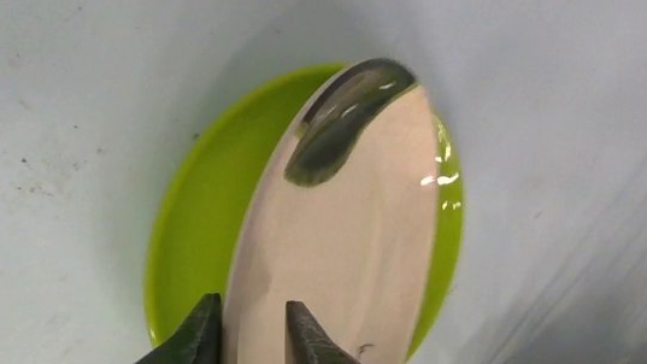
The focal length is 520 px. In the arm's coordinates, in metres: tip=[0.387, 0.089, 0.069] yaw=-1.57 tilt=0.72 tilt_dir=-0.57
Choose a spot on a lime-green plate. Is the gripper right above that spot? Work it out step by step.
Lime-green plate: at (206, 200)
Where the gripper would land: (244, 303)
Gap right in the picture ≈ 0.007 m (measured in the arm's xy plane; from this camera angle, the point appears left of the landing spot)
Gap up in the picture ≈ 0.022 m
Picture right, in the arm's axes = (cos(yaw), sin(yaw)) = (cos(-1.57), sin(-1.57)) = (0.001, -1.000)
Picture up, in the arm's axes = (-sin(yaw), cos(yaw)) = (1.000, 0.001)
Move = gap right × picture right + gap up × picture up = 0.007 × (0.001, -1.000) + 0.022 × (1.000, 0.001) = (0.022, -0.007) m
Goal = tip + move = (0.387, 0.089) + (0.022, -0.007) = (0.409, 0.082) m
Distance to move = √(0.022² + (-0.007)²) = 0.023 m
Lined up (within 0.02 m)? 0.023 ≥ 0.02, so no
